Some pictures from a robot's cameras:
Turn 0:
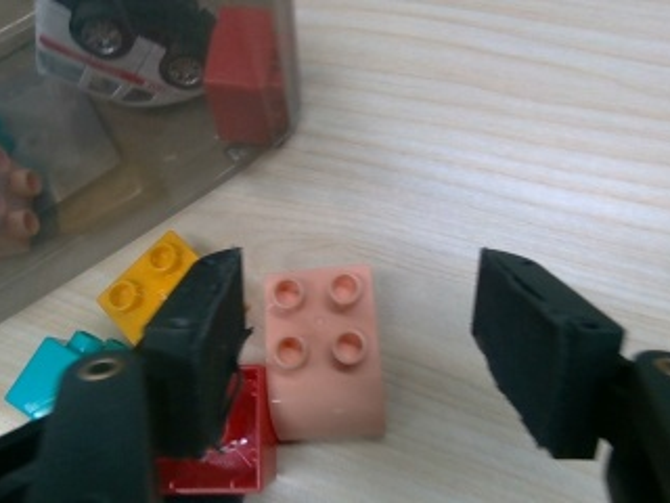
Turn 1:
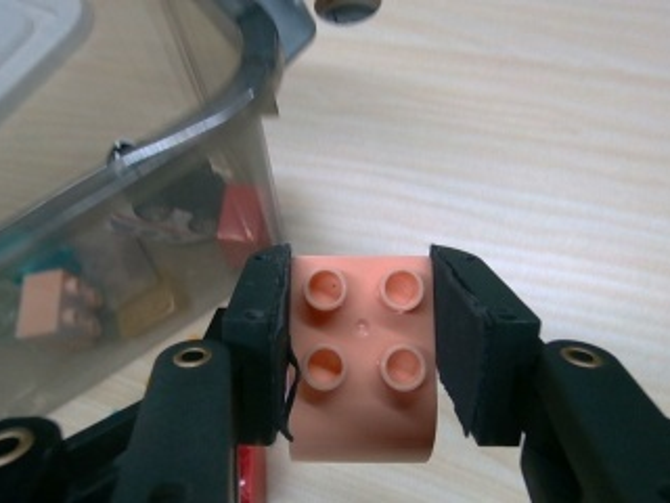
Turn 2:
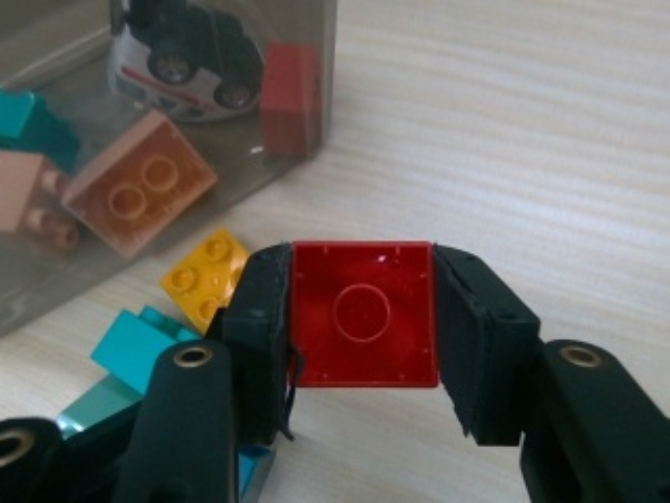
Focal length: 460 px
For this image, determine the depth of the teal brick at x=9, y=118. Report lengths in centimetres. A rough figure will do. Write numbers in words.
eighteen centimetres
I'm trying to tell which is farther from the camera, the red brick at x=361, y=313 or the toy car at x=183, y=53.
the toy car
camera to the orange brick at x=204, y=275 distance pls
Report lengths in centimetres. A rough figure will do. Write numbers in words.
seventeen centimetres
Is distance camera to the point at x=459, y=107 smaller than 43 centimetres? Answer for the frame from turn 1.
yep
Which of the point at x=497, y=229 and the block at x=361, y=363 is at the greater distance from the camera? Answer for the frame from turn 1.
the point at x=497, y=229
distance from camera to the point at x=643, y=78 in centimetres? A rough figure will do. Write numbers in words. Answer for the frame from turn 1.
twenty-eight centimetres
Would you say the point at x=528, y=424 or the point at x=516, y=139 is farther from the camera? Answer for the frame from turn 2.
the point at x=516, y=139
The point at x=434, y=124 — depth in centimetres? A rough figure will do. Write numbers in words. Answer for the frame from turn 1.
twenty-eight centimetres
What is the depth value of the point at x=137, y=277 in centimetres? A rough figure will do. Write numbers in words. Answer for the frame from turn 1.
seventeen centimetres
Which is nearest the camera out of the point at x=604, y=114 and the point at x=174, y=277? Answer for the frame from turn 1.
the point at x=174, y=277
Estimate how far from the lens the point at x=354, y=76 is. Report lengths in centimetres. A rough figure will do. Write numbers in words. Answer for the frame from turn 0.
eighteen centimetres
